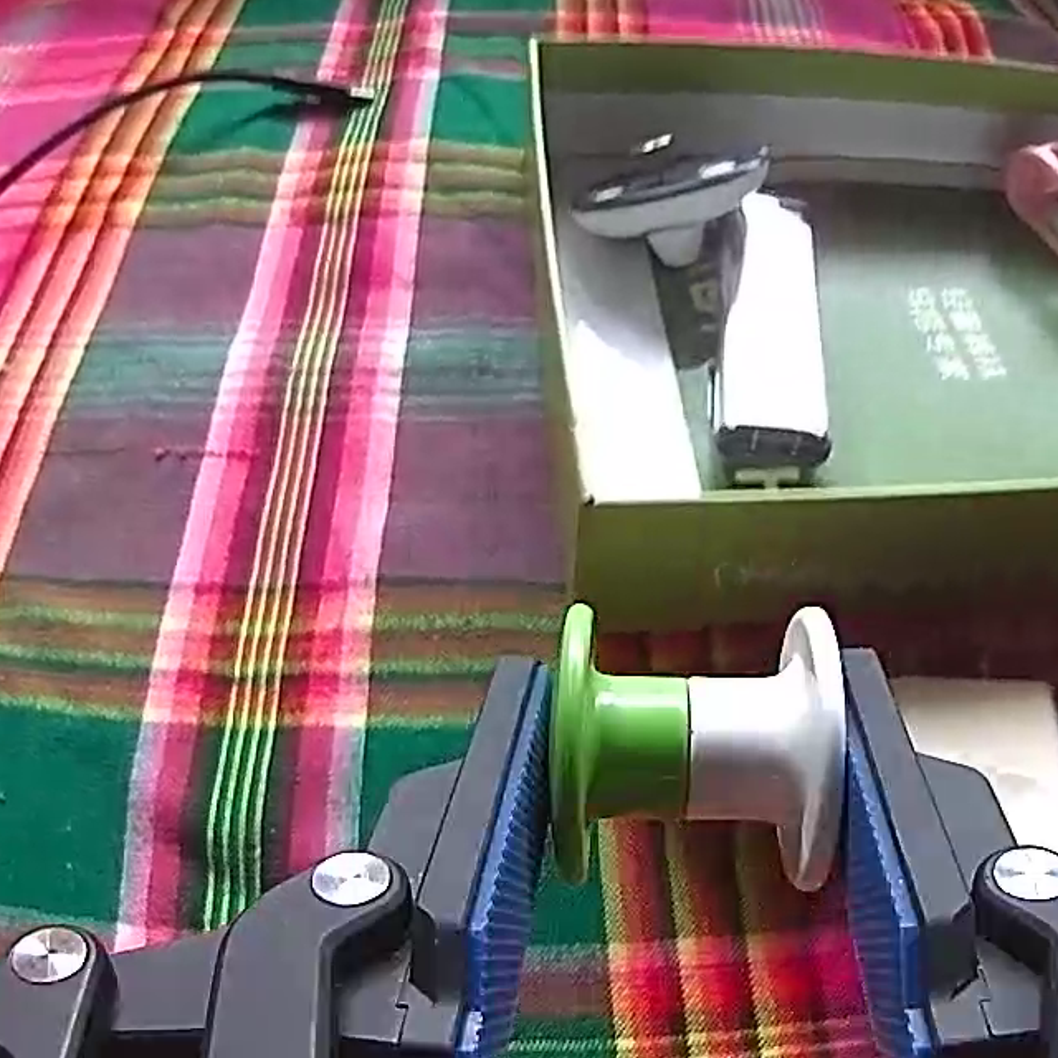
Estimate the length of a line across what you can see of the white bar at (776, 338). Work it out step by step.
Actual size: about 2.2 cm
Opposite edges: (720, 342), (822, 336)
Size in the image = sqrt((822 - 720)^2 + (342 - 336)^2) = 102 px
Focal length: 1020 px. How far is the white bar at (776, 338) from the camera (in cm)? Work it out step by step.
Depth = focal length * actual size / size in the image = 1020 * 2.2 / 102 = 22.0 cm
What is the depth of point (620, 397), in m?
0.206
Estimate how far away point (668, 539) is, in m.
0.150
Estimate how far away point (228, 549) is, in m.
0.173
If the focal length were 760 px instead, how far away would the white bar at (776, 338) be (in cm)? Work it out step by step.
Depth = focal length * actual size / size in the image = 760 * 2.2 / 102 = 16.4 cm
